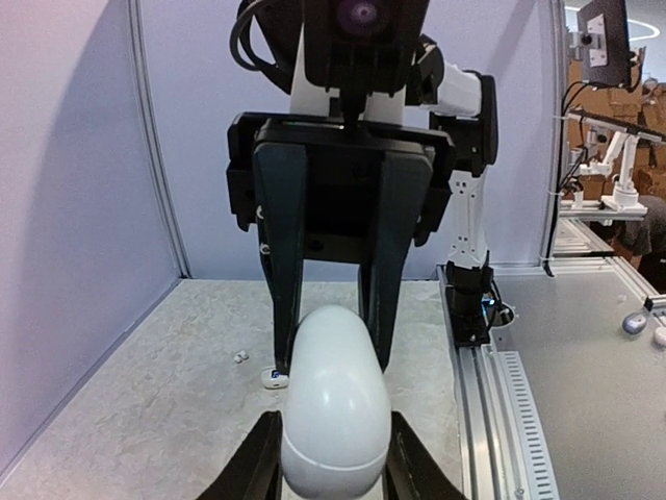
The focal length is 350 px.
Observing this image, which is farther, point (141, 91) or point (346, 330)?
point (141, 91)

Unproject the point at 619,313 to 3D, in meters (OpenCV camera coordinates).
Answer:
(0.635, 0.150, 0.587)

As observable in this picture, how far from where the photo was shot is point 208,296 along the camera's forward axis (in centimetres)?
86.1

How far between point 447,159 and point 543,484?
1.466ft

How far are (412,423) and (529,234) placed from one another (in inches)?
22.82

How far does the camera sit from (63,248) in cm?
58.8

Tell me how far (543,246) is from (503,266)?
0.121 meters

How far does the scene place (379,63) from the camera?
0.105 metres

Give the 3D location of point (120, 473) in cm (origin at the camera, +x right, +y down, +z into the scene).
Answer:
(-31.7, 34.6, 39.2)

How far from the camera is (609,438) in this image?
1.150 feet

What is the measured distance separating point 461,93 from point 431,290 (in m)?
0.518

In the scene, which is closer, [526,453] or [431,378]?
[526,453]

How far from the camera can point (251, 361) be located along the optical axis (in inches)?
24.72

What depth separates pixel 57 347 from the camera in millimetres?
549

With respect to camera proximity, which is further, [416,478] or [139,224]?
[139,224]

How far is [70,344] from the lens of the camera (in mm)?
582

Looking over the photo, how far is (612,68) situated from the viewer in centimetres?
50.5
